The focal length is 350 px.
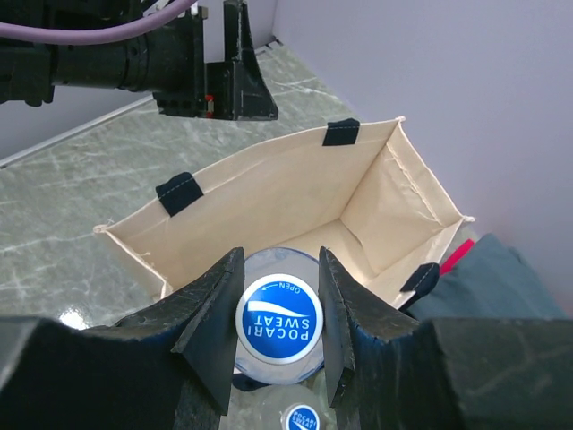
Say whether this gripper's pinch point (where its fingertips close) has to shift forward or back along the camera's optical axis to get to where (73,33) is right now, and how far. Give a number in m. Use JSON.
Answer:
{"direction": "forward", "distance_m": 0.051}

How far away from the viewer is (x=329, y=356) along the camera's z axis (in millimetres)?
96

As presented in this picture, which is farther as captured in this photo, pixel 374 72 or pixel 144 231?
pixel 374 72

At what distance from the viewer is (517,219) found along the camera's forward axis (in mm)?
581

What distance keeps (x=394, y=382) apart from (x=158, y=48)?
310mm

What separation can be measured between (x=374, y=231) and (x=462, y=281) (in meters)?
0.171

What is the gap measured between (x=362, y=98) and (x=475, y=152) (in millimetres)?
249

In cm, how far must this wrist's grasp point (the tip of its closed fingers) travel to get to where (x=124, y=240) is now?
20.9

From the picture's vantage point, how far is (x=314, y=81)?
761 millimetres

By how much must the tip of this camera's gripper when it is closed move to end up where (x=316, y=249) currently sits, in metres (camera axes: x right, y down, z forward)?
(0.044, 0.042, 0.438)

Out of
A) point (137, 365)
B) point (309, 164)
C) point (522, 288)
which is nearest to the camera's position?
point (137, 365)

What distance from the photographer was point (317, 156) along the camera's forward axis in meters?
0.410

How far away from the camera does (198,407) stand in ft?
0.265

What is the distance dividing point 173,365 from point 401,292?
0.284 meters

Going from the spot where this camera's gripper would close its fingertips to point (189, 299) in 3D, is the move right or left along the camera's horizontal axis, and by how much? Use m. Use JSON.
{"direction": "left", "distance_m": 0.021}

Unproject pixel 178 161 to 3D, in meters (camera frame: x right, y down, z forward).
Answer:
(-0.203, -0.091, 0.622)

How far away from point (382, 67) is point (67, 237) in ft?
1.975

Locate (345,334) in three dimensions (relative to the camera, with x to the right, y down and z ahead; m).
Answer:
(0.010, 0.023, 0.065)

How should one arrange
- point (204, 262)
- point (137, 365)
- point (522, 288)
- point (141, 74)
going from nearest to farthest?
point (137, 365) < point (141, 74) < point (204, 262) < point (522, 288)

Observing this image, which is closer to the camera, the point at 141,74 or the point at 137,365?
the point at 137,365

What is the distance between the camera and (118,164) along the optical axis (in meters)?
0.601

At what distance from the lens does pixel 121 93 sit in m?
0.649

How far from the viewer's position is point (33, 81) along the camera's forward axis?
223mm

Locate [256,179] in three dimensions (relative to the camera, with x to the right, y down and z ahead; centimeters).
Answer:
(-4.1, -3.7, 38.8)

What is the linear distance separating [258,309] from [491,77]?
21.40 inches

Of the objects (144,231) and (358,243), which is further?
(358,243)

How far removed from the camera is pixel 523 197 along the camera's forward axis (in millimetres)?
555
